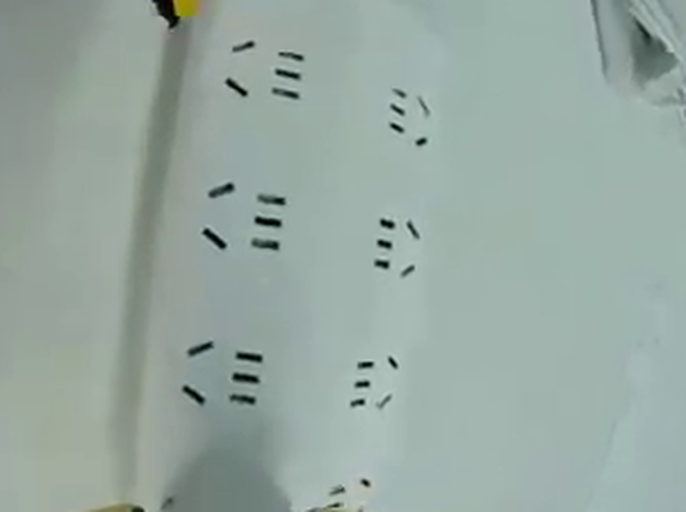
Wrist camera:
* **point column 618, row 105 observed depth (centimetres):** 30
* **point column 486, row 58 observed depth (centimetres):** 23
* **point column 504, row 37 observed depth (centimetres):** 23
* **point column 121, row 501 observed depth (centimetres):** 15
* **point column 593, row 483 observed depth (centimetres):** 32
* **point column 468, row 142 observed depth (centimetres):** 22
